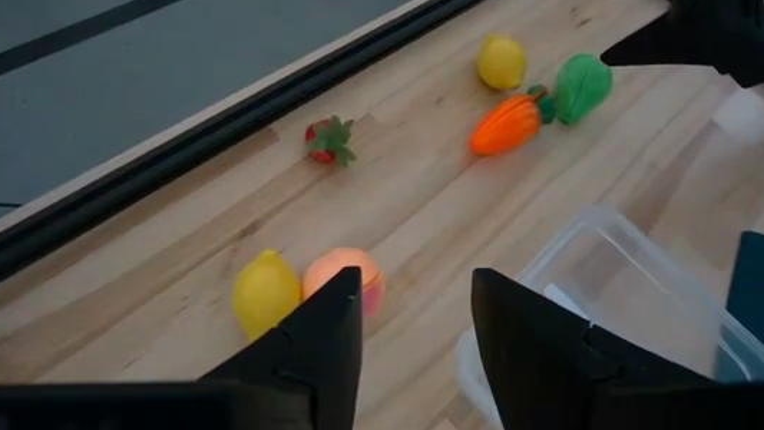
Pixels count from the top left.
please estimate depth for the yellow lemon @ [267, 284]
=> 28.5 cm
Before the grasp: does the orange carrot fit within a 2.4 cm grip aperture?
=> no
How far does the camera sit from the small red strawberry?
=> 35.2 cm
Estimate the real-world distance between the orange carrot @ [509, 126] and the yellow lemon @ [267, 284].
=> 23.4 cm
